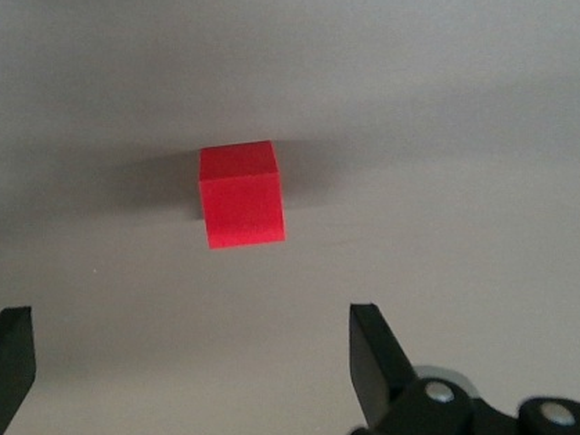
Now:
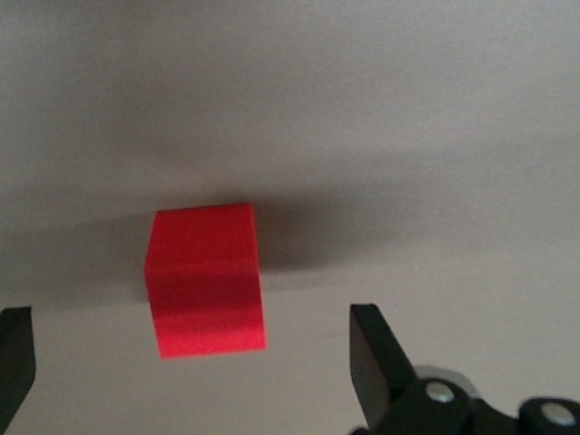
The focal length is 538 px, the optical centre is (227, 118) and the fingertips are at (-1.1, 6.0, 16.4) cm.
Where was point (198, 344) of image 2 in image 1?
[239, 237]
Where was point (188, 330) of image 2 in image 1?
[231, 227]
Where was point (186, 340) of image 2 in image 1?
[229, 234]
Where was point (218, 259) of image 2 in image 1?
[250, 174]
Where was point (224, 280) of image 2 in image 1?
[256, 190]
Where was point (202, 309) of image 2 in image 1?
[240, 211]
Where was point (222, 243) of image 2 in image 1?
[252, 165]
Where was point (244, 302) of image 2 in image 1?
[270, 206]
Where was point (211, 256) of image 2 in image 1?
[245, 173]
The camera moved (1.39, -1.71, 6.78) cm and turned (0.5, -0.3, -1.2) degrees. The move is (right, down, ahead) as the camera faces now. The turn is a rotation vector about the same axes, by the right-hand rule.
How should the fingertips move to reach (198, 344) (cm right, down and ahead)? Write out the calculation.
Match in image 1: (239, 237)
Lens distortion: small
Corrected for the turn = (239, 237) rotated by (-0.5, 0.3, 1.2) degrees = (239, 242)
Shift in y = 242 - 344 = -102 px
Pixels from centre = 242 - 118 = 124 px
Depth = (focal length · move down - pixels from centre · move ahead) / shift = (538 · (-1.71) - 124 · 6.78) / (-102) = (-919.98 - 840.72) / (-102) = -1760.7 / (-102) = 17.3 cm
Right of the camera = (x - centre x) · depth / focal length = (198 - 227) · 17.3 / 538 = -0.9 cm
Down from the camera = (y - centre y) · depth / focal length = (344 - 118) · 17.3 / 538 = 7.3 cm
Offset = (right, down, depth) - fingertips = (-0.9, 7.3, 17.3) - (-1.1, 6.0, 16.4) = (0.2, 1.3, 0.9) cm
Between the fingers? maybe
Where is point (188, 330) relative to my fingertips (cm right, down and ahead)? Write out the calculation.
Match in image 1: (231, 227)
Lens distortion: small
Corrected for the turn = (231, 227) rotated by (-0.5, 0.3, 1.2) degrees = (231, 232)
Shift in y = 232 - 330 = -98 px
Pixels from centre = 232 - 118 = 114 px
Depth = (focal length · move down - pixels from centre · move ahead) / shift = (538 · (-1.71) - 114 · 6.78) / (-98) = (-919.98 - 772.92) / (-98) = -1692.9 / (-98) = 17.3 cm
Right of the camera = (x - centre x) · depth / focal length = (188 - 227) · 17.3 / 538 = -1.3 cm
Down from the camera = (y - centre y) · depth / focal length = (330 - 118) · 17.3 / 538 = 6.8 cm
Offset = (right, down, depth) - fingertips = (-1.3, 6.8, 17.3) - (-1.1, 6.0, 16.4) = (-0.2, 0.8, 0.9) cm
Between the fingers? maybe
